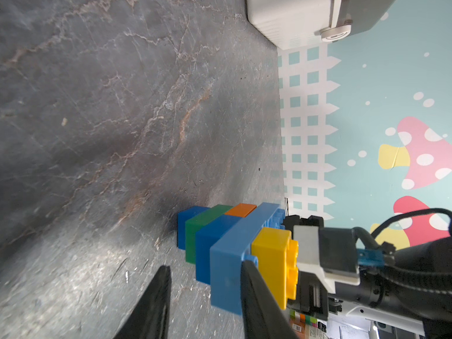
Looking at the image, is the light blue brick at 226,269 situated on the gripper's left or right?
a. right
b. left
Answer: a
